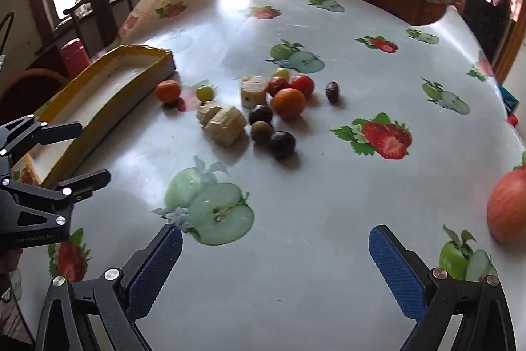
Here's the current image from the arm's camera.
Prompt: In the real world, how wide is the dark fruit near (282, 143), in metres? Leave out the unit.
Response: 0.025

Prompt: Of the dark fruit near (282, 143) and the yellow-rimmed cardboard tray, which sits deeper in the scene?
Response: yellow-rimmed cardboard tray

